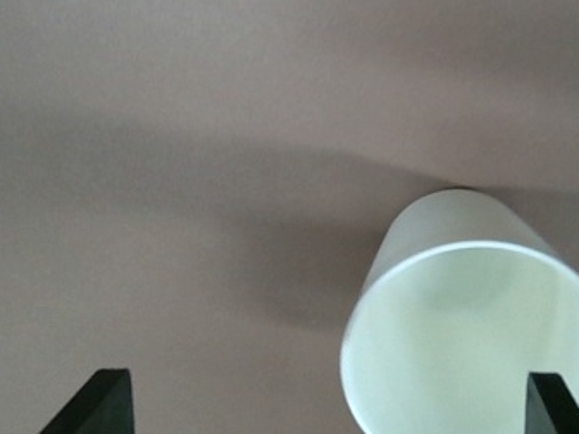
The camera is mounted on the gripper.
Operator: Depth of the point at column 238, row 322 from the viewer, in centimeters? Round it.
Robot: It's about 28 cm away.
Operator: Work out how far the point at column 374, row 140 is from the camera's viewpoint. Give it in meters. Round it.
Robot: Around 0.25 m.
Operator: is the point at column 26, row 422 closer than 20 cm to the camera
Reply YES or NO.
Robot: NO
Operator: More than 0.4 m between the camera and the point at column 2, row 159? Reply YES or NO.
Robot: NO
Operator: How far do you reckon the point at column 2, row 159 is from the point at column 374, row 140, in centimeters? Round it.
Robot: Roughly 15 cm in a straight line.
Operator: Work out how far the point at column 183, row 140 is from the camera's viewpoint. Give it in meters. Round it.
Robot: 0.26 m from the camera.
